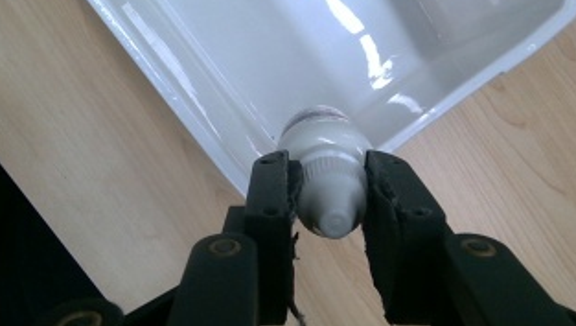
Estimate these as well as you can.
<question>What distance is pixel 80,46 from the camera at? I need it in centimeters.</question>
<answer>29.7</answer>
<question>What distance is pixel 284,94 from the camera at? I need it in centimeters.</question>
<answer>29.9</answer>
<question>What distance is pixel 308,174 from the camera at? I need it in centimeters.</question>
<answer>10.4</answer>
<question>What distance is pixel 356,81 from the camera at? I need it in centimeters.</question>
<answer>29.7</answer>
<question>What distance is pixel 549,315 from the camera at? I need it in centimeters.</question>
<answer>5.5</answer>
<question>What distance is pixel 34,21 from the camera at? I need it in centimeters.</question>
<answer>29.5</answer>
